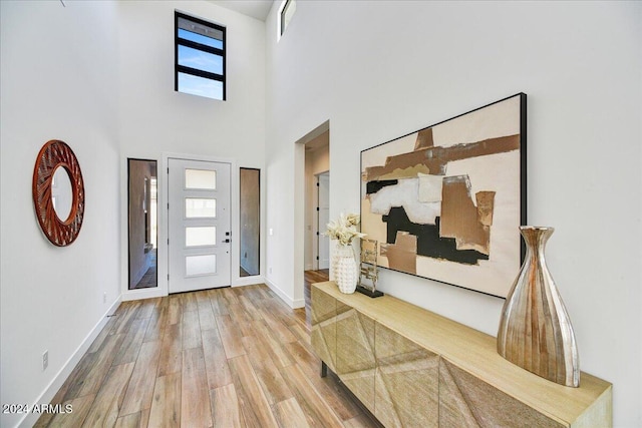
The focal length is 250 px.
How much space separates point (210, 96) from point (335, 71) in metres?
3.10

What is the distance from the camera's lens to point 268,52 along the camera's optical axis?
190 inches

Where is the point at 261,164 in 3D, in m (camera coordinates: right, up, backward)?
(-1.18, 0.97, -4.95)

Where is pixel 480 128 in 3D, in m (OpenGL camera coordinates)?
(0.80, 0.43, -1.26)

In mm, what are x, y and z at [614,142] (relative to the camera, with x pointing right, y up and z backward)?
(1047, 254, -894)

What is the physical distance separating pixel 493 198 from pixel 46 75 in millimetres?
3154

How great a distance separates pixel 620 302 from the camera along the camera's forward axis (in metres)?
0.88

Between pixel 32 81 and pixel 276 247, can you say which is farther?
pixel 276 247

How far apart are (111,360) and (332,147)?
9.75 ft

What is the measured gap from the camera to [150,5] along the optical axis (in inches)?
164

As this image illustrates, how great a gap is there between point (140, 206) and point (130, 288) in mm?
1361

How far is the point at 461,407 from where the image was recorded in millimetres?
1002

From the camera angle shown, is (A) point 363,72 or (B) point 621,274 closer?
(B) point 621,274

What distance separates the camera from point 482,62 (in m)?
1.29

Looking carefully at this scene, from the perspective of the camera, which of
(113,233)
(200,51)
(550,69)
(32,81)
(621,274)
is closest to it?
(621,274)

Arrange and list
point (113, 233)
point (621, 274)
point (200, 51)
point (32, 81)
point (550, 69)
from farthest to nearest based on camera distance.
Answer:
point (200, 51) > point (113, 233) > point (32, 81) > point (550, 69) > point (621, 274)

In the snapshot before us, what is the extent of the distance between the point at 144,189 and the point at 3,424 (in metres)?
3.64

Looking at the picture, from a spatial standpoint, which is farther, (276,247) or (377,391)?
(276,247)

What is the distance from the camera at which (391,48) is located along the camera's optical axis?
1.86 meters

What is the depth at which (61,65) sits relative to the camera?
7.00 feet

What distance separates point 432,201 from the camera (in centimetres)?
149

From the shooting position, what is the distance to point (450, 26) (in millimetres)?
1429

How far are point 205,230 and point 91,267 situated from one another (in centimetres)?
181
